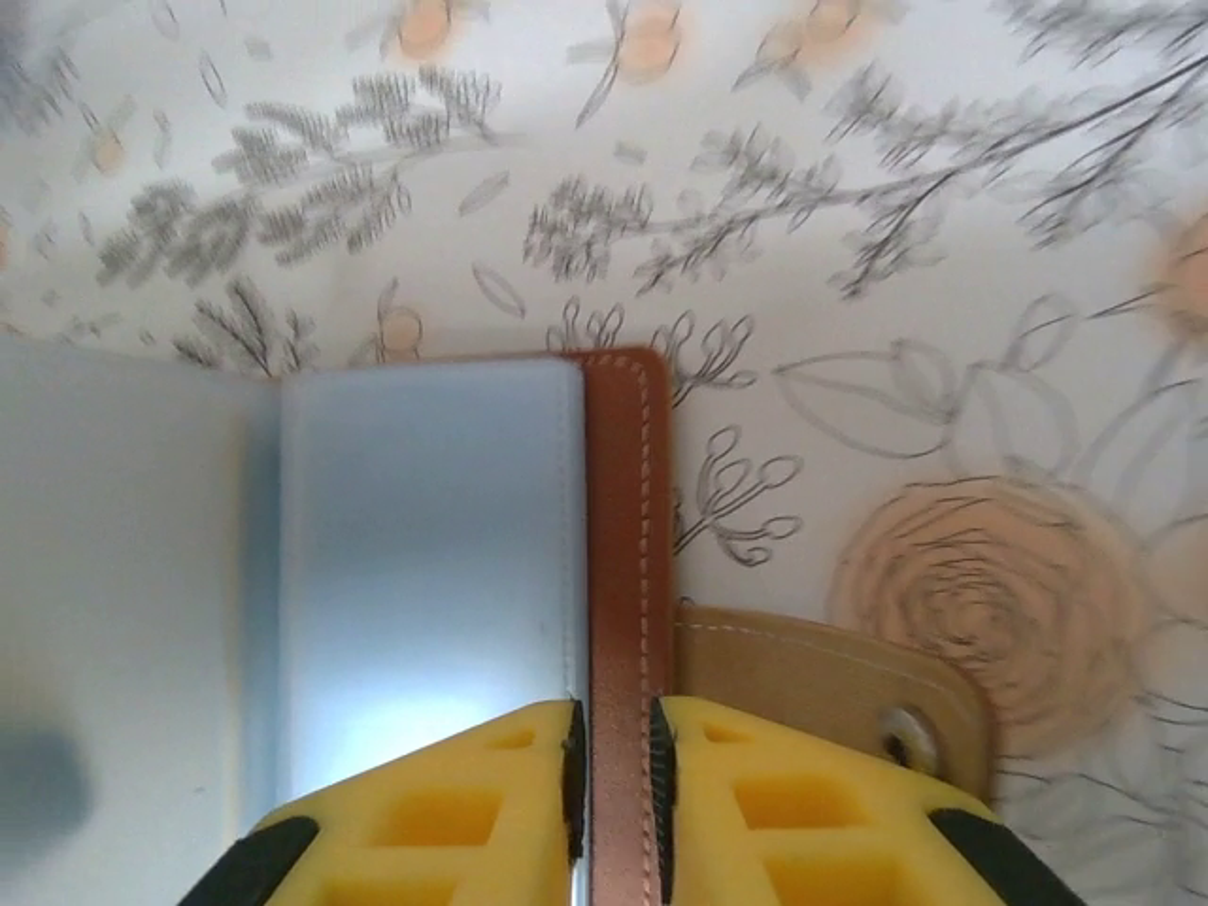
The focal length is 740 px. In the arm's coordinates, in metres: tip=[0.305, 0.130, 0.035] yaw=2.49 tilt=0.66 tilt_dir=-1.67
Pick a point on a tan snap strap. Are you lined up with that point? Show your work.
Tan snap strap: pixel (812, 661)
Going straight down, the gripper lands at: (658, 705)
Gap right in the image ≈ 0.021 m
Gap up in the image ≈ 0.006 m
Image right, in the arm's axes = (cos(yaw), sin(yaw)) = (cos(2.49), sin(2.49)) = (-0.795, 0.606)
Image up, in the arm's axes = (-sin(yaw), cos(yaw)) = (-0.606, -0.795)
Move = gap right · image right + gap up · image up = 0.021 · (-0.795, 0.606) + 0.006 · (-0.606, -0.795) = (-0.020, 0.008) m
New position = tip + move = (0.305, 0.130) + (-0.020, 0.008) = (0.285, 0.138) m
Distance to move = √((-0.020)² + 0.008²) = 0.022 m
Lined up (within 0.02 m)? 0.022 ≥ 0.02, so no
